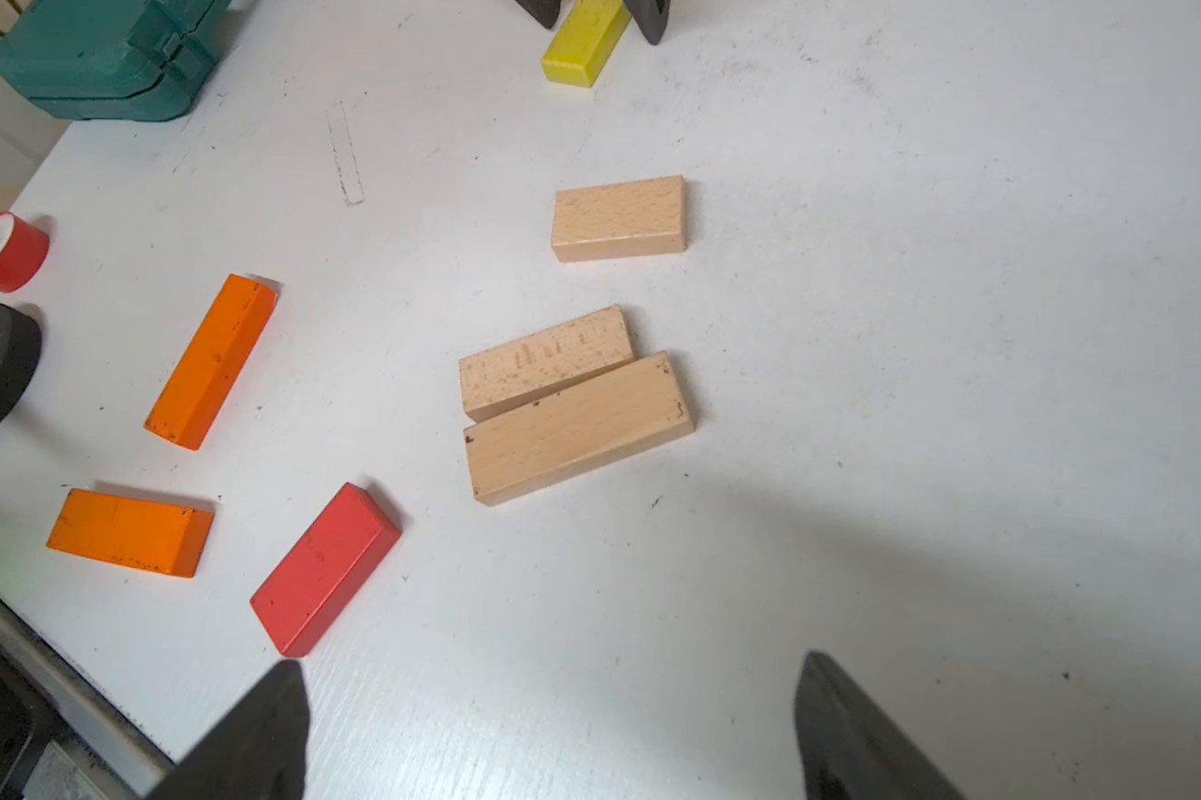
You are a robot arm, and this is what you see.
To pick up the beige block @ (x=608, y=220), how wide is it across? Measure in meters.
roughly 0.032 m
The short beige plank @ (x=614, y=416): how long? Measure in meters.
roughly 0.089 m
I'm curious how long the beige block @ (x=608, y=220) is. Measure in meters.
roughly 0.060 m
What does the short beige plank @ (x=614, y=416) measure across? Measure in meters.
roughly 0.032 m
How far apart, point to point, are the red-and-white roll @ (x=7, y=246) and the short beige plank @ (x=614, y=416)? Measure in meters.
roughly 0.466 m
